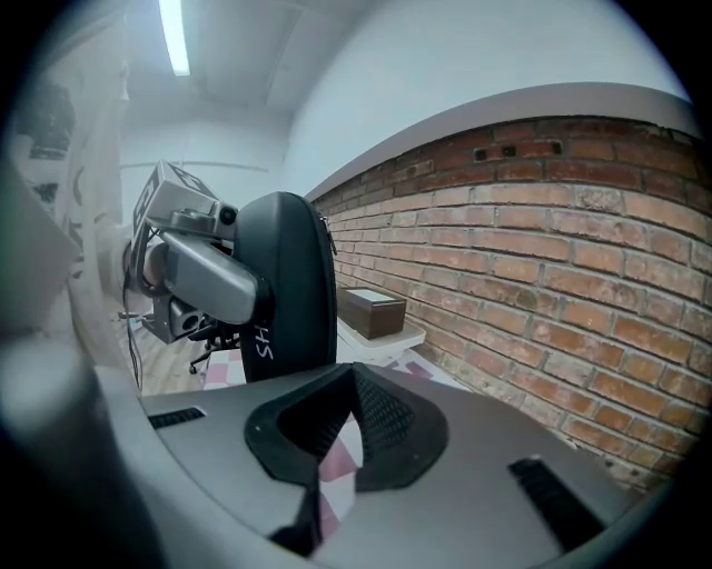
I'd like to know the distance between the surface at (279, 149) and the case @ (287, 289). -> approx. 3.015 m
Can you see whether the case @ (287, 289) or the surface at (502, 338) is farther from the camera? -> the surface at (502, 338)
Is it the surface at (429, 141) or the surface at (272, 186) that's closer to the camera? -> the surface at (429, 141)
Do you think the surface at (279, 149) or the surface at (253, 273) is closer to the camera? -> the surface at (253, 273)
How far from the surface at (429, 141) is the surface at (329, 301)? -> approx. 0.581 m
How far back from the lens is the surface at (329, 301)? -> approx. 0.087 m
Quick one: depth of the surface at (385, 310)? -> approx. 0.420 m
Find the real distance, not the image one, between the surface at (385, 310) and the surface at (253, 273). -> approx. 0.371 m
